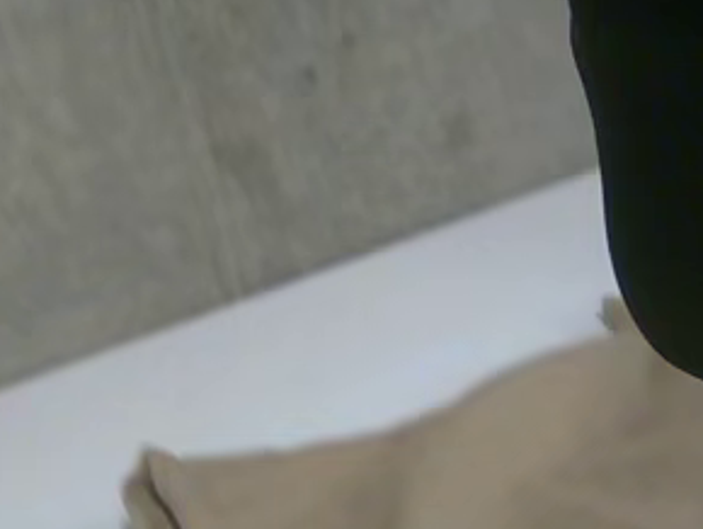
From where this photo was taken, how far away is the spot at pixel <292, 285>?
I'd estimate 75.0cm.

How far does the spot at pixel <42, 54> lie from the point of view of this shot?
It's roughly 63.1cm from the lens.

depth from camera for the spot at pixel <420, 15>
75.1cm, roughly.

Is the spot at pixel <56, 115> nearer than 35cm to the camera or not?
Nope.

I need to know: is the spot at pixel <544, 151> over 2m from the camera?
Nope.

